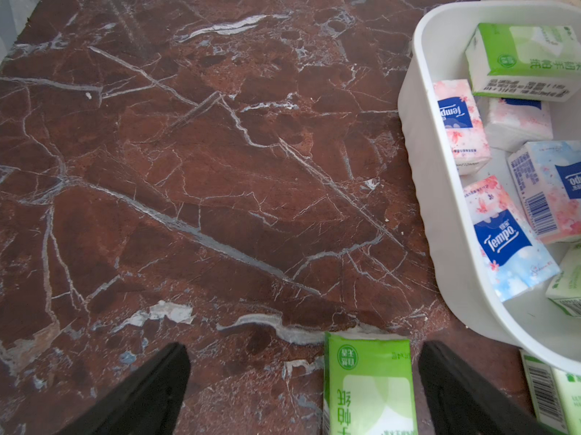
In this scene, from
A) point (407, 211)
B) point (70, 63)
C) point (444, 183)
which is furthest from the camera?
point (70, 63)

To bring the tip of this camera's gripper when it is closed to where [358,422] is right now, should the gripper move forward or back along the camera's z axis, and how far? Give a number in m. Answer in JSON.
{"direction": "forward", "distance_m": 0.037}

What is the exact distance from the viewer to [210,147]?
0.225 meters

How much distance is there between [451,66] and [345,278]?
0.219 m

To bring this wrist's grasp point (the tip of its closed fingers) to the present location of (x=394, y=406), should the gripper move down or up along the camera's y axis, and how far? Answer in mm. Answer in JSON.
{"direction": "down", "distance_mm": 50}

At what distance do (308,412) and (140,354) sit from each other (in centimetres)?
11.9

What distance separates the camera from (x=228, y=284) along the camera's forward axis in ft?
0.613

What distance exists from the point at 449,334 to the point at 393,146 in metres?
0.151

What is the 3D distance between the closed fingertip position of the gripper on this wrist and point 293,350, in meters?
0.085

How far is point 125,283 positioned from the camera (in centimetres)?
18.9

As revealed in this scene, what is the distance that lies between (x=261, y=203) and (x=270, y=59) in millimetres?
153

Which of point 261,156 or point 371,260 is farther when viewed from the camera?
point 261,156

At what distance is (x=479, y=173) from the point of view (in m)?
0.205

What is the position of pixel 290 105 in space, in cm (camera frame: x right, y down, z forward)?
(0.1, -10.2, 23.8)

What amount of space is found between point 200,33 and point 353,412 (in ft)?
1.136

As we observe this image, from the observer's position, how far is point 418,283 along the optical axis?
0.602 feet

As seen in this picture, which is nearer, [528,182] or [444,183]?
[444,183]

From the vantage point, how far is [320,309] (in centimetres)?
17.9

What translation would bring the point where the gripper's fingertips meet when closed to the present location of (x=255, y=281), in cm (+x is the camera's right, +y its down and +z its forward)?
(-3.1, -0.5, 9.1)

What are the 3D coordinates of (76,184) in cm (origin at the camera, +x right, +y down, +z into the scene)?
(-18.0, -2.6, 21.5)

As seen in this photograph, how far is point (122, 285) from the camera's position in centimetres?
18.8

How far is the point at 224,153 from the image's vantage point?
0.729 feet

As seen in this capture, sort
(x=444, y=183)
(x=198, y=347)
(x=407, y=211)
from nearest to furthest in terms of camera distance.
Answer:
(x=444, y=183), (x=198, y=347), (x=407, y=211)

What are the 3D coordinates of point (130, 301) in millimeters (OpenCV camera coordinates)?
(-116, 57, 185)

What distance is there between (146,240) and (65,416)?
0.111 metres

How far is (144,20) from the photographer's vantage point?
0.277 m
